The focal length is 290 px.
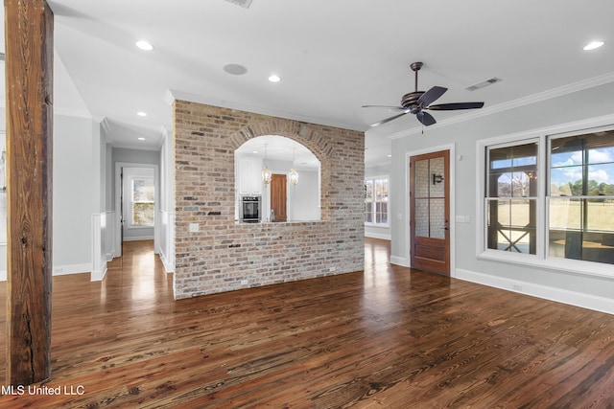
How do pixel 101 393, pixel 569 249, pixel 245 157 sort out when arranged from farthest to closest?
1. pixel 245 157
2. pixel 569 249
3. pixel 101 393

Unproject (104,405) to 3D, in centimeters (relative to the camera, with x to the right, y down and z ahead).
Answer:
(-130, 129, 187)

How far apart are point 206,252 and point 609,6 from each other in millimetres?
4702

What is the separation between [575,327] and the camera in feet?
10.1

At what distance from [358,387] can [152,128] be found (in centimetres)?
578

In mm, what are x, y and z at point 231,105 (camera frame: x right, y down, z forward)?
(-1107, -1453, 4293)

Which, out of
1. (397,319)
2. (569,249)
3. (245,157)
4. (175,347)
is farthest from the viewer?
(245,157)

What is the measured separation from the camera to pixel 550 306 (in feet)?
12.0

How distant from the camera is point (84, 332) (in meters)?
2.91

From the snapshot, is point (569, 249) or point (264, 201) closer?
point (569, 249)

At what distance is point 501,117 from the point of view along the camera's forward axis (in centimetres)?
444

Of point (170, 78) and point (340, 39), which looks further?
point (170, 78)

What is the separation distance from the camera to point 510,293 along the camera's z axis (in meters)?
4.19

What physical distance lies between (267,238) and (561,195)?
4.17 meters

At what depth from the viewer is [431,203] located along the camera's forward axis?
552 cm

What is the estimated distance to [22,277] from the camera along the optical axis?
6.51 ft

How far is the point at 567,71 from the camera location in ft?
10.9

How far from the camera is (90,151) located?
5.19 metres

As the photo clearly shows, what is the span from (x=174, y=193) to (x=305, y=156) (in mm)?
5969

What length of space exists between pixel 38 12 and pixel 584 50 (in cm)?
469

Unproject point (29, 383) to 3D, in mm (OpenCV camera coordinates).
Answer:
(-1962, 1267, 2062)

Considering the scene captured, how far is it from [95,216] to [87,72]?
2695mm

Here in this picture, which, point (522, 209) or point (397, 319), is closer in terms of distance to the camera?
point (397, 319)
